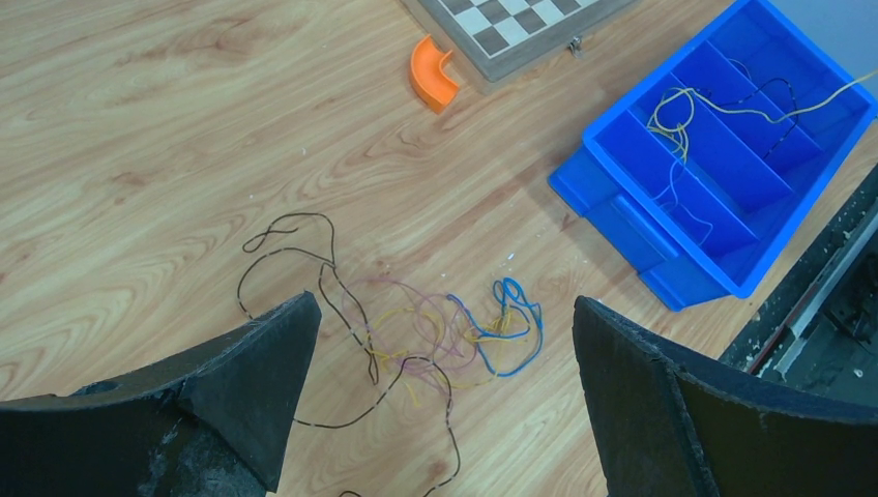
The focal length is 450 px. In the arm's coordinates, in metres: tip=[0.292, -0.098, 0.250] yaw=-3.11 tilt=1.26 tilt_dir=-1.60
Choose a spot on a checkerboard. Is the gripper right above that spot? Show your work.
Checkerboard: at (501, 23)
Where the gripper would land: (390, 375)
Gap right in the image ~ 0.101 m
Gap up in the image ~ 0.375 m
Image right, in the arm's axes = (cos(yaw), sin(yaw)) = (cos(-3.11), sin(-3.11)) = (-1.000, -0.032)
Image up, in the arm's axes = (-sin(yaw), cos(yaw)) = (0.032, -1.000)
Move = gap right * image right + gap up * image up = 0.101 * (-1.000, -0.032) + 0.375 * (0.032, -1.000) = (-0.089, -0.378) m
New position = tip + move = (0.292, -0.098) + (-0.089, -0.378) = (0.203, -0.476) m
Length of the move = sqrt((-0.089)**2 + (-0.378)**2) = 0.388 m
Lined up (within 0.02 m)? 0.388 >= 0.02, so no
